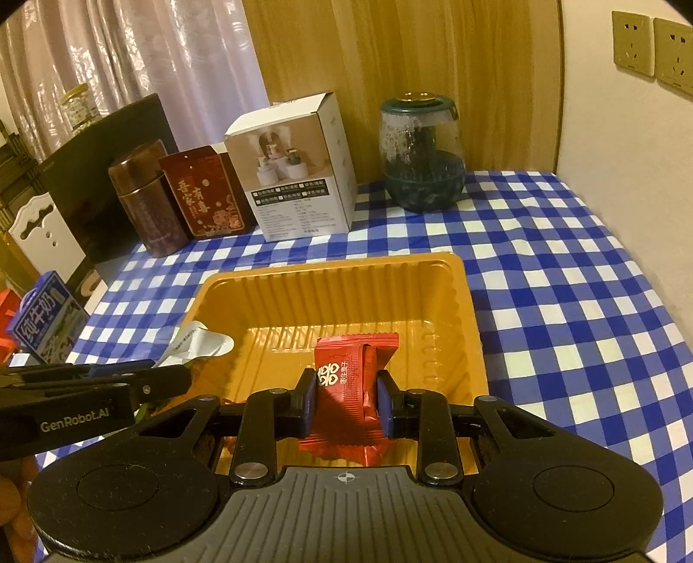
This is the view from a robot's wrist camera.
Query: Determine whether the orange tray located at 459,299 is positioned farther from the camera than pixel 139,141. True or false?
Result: False
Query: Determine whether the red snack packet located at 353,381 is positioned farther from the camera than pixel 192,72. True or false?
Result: False
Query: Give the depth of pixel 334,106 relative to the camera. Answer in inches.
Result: The camera is 16.0 in from pixel 334,106.
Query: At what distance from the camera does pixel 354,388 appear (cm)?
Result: Close to 13.2 cm.
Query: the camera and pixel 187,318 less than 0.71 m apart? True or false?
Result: True
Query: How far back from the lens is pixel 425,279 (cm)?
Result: Around 29.8 cm.
